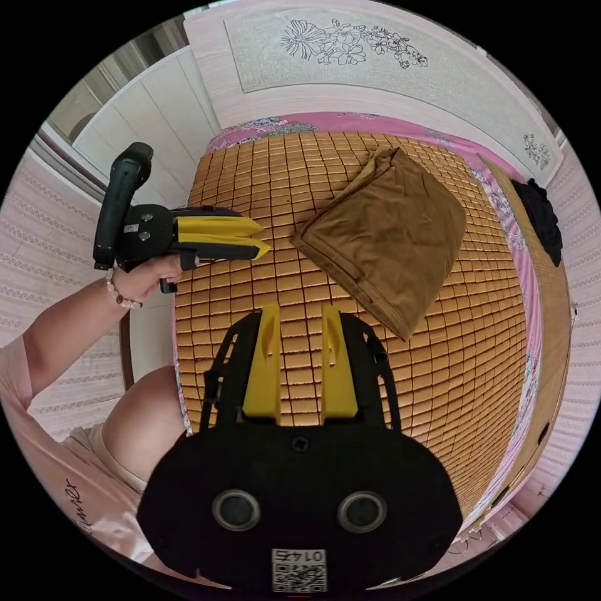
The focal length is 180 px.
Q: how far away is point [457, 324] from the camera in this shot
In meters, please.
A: Approx. 0.228 meters.
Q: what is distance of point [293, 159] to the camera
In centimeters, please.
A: Approx. 28.2 centimeters.
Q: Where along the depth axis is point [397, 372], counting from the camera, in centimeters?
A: Approx. 23.0 centimeters.
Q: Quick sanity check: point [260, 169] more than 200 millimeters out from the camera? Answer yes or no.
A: Yes.
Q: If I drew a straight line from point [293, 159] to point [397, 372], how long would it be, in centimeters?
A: Approx. 42.7 centimeters.
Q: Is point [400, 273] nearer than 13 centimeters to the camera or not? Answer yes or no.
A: No.
